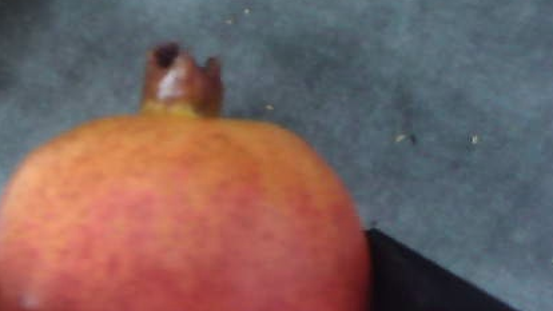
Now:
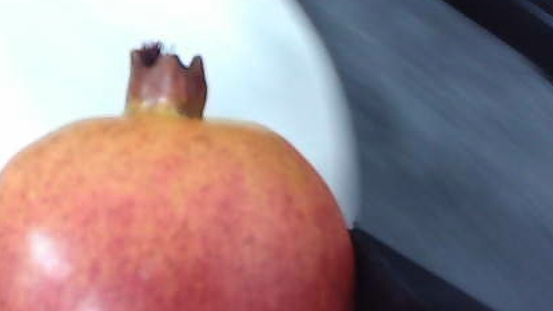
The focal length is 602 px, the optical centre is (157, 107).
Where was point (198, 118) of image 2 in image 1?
moved
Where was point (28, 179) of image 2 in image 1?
moved
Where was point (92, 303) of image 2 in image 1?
moved
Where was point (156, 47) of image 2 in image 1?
moved
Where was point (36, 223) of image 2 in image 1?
moved
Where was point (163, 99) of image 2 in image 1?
moved
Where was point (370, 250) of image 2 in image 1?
on the gripper
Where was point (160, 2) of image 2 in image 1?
out of view
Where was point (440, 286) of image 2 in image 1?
on the gripper
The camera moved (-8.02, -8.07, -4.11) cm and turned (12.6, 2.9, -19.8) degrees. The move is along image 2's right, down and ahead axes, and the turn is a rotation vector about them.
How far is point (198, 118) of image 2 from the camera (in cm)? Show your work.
In image 1: it moved, so can't triangulate
Depth: about 11.3 cm
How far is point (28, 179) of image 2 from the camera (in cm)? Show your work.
In image 1: it moved, so can't triangulate
Depth: about 10.3 cm
